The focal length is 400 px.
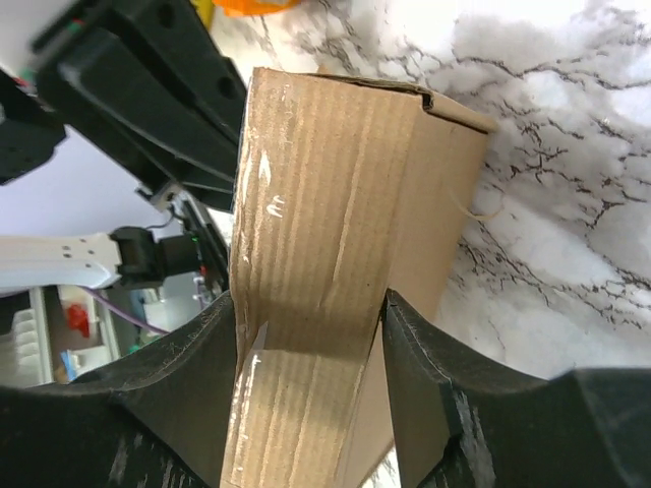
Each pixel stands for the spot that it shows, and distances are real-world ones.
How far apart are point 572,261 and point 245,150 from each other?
144 millimetres

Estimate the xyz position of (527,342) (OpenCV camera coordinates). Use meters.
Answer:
(0.098, 0.047, 0.195)

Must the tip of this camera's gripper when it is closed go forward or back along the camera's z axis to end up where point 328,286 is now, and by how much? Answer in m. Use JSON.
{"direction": "back", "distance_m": 0.023}

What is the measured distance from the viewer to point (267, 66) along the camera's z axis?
0.361m

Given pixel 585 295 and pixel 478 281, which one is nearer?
pixel 585 295

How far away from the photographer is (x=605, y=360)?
0.166 metres

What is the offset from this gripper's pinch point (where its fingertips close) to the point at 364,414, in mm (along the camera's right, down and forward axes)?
(21, 47, 9)

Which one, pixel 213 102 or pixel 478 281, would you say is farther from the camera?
pixel 478 281

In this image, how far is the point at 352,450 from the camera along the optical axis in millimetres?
166

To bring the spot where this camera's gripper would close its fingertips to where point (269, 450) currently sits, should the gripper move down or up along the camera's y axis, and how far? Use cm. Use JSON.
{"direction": "down", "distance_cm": 6.0}

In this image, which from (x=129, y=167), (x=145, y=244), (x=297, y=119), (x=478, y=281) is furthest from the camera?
(x=145, y=244)

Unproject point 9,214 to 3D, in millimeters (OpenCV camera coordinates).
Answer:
(-612, -62, 758)

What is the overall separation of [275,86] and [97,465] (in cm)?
9.3

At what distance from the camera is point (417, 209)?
13.8 cm

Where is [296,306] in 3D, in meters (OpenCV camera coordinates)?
(-0.010, 0.020, 0.130)

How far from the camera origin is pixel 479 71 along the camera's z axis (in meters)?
0.189

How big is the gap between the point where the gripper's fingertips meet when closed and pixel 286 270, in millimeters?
27

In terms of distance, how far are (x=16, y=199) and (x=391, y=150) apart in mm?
881

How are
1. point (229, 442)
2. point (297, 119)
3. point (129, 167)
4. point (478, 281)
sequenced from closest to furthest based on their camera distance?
1. point (297, 119)
2. point (229, 442)
3. point (129, 167)
4. point (478, 281)

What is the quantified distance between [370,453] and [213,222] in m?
0.475

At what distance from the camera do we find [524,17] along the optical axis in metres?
0.168

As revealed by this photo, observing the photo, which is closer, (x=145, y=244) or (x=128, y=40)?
(x=128, y=40)

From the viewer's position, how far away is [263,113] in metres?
0.111

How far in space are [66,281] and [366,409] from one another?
48.1cm

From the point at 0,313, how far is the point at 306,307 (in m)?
1.959

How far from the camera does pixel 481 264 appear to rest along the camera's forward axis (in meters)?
0.209

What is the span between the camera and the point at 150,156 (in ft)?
0.590
